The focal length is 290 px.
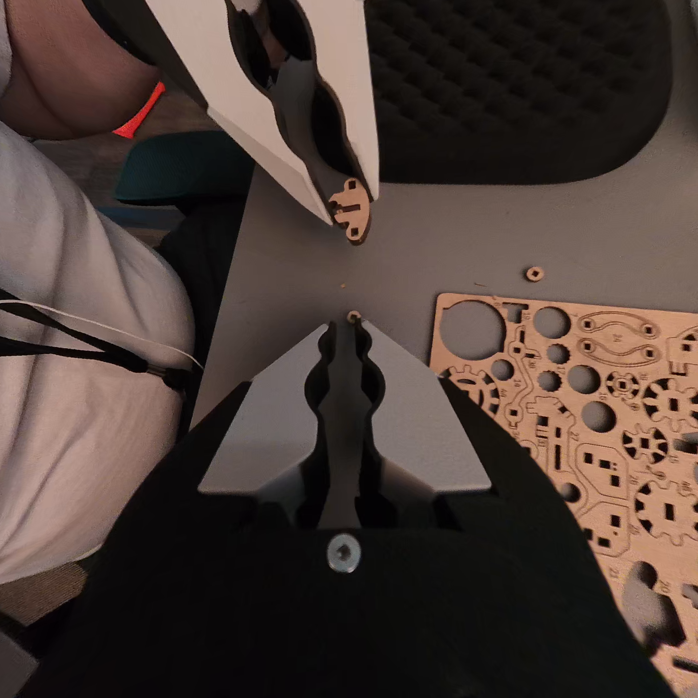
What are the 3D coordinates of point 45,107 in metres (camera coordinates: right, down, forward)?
(-0.262, -0.209, 0.253)

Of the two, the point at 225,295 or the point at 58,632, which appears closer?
the point at 225,295

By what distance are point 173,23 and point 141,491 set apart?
154 millimetres

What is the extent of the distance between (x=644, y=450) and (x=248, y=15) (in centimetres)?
24.9

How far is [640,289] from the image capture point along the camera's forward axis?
0.451 ft

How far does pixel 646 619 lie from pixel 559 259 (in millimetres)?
153

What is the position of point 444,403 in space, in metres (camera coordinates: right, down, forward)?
(0.028, 0.016, 0.086)

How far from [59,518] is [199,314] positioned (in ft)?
0.67

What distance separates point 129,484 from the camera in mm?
242

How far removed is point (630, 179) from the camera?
14.9 cm

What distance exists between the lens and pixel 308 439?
7.5 cm

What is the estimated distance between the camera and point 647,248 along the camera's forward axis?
14.1 centimetres

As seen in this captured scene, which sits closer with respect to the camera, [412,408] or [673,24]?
[412,408]

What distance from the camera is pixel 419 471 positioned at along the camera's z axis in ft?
0.22

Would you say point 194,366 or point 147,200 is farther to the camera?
point 147,200

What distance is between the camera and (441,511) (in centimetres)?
6.2

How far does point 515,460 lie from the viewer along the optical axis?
70 millimetres

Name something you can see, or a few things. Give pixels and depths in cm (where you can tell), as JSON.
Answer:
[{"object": "desk", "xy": [434, 234], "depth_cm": 16.2}, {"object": "tiny ring", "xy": [353, 316]}]
